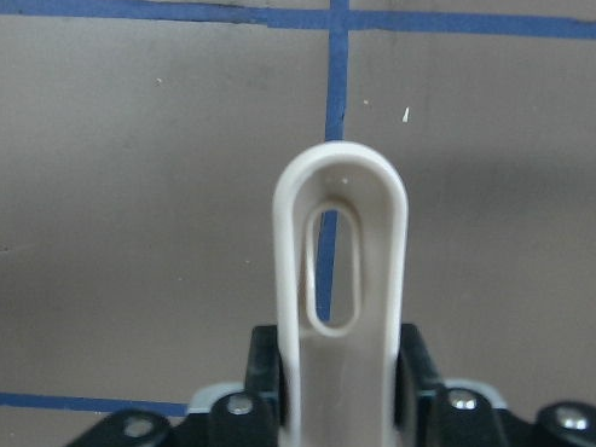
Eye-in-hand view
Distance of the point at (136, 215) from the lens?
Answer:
About 32.7 centimetres
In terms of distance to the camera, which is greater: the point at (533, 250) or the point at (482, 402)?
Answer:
The point at (533, 250)
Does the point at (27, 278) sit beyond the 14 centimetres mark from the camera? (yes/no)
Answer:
Yes
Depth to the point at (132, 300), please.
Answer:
About 34.2 centimetres
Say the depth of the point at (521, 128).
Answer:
About 30.6 centimetres
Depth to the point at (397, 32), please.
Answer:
About 29.4 centimetres
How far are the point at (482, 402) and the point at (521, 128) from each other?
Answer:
About 23.3 centimetres
